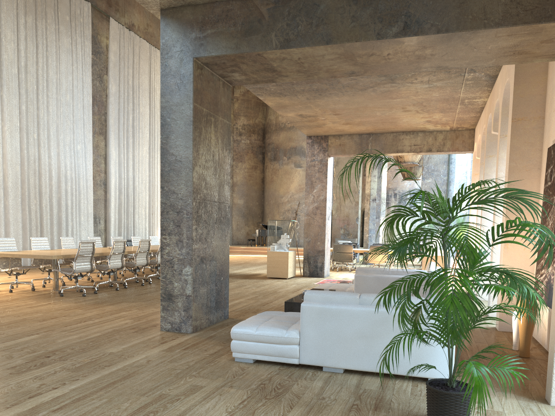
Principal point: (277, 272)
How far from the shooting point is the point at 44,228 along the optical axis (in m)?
14.4

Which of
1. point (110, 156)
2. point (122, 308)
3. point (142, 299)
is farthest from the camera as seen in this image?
point (110, 156)

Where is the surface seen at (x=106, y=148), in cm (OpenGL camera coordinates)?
(-620, 448, -1726)

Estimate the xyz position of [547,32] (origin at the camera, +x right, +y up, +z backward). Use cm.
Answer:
(264, 234, -465)

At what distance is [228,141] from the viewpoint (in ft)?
21.6

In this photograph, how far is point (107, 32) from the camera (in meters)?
17.0

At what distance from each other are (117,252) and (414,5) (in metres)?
7.16

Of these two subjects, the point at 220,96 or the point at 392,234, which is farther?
the point at 220,96

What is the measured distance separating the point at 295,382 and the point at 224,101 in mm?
4097

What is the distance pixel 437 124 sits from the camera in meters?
11.2

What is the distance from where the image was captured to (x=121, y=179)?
702 inches

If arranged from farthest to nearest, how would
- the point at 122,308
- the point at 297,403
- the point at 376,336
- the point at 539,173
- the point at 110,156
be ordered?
the point at 110,156 → the point at 122,308 → the point at 539,173 → the point at 376,336 → the point at 297,403

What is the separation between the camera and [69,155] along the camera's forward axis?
15.3 meters

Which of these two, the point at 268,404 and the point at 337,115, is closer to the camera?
the point at 268,404

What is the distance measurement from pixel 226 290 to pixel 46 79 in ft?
37.6

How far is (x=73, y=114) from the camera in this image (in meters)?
15.4

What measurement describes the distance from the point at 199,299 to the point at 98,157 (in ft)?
42.3

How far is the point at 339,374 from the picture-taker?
14.1ft

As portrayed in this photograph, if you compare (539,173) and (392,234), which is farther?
(539,173)

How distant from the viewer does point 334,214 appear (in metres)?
19.9

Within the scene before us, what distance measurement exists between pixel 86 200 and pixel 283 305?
1078 centimetres

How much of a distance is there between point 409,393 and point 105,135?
53.5 ft

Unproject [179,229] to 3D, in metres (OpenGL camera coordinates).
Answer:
(-1.19, 0.51, -5.77)
